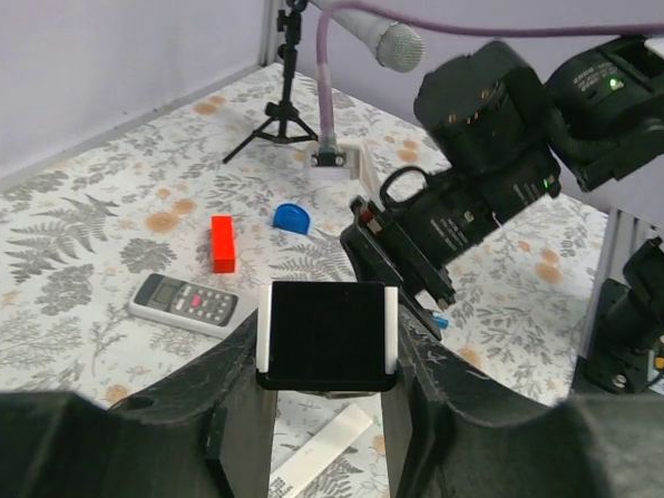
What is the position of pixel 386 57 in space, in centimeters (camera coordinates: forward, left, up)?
(49.7, -5.6, 19.9)

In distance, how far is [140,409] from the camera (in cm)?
6.9

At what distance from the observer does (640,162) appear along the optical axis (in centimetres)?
30.6

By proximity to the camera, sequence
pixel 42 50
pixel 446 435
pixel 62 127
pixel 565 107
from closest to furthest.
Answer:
1. pixel 446 435
2. pixel 565 107
3. pixel 42 50
4. pixel 62 127

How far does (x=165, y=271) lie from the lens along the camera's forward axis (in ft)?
1.824

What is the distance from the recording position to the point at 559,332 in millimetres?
598

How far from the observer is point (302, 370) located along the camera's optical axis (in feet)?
0.327

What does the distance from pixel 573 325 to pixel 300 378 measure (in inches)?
23.91

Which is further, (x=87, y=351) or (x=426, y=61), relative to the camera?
(x=426, y=61)

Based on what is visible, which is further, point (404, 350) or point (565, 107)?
point (565, 107)

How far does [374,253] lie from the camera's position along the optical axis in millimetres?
321

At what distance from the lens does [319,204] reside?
69.4cm

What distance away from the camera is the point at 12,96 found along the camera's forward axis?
23.36 inches

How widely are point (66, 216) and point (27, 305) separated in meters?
0.138

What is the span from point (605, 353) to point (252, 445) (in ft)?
1.982

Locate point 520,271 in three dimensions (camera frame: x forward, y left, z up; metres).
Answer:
(0.668, -0.267, -0.032)

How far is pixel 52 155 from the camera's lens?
0.668m

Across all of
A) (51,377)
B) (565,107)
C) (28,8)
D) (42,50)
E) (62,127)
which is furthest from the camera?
(62,127)

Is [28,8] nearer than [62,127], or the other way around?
[28,8]

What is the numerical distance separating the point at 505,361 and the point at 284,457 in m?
0.278

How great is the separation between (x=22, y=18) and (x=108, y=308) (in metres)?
0.356

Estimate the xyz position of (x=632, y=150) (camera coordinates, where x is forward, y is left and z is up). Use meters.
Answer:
(0.299, -0.191, 0.062)

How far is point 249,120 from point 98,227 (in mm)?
334
